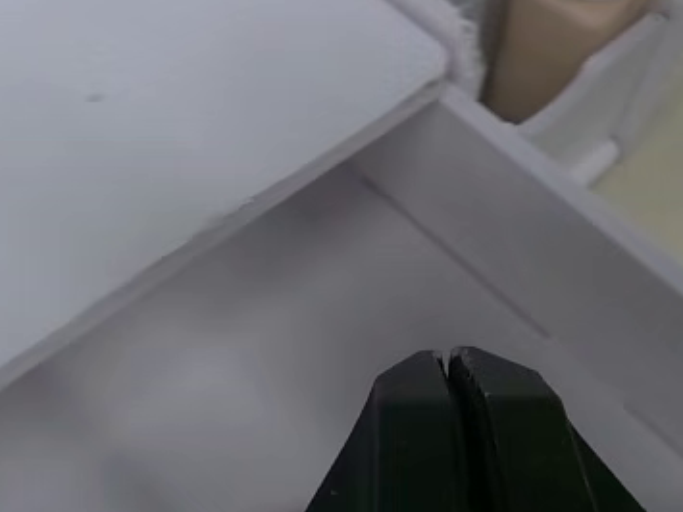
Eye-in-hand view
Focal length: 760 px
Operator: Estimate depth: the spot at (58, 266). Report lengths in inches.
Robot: Approximately 4.3 in.
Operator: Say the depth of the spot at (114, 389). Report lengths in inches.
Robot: Around 5.7 in.
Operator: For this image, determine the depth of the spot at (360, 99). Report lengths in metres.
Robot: About 0.129 m.
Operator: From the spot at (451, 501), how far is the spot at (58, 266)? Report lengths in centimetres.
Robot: They're about 7.1 cm apart.
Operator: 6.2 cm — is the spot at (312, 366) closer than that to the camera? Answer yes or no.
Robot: No.
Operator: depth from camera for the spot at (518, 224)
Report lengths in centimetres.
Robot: It's about 14.4 cm away.
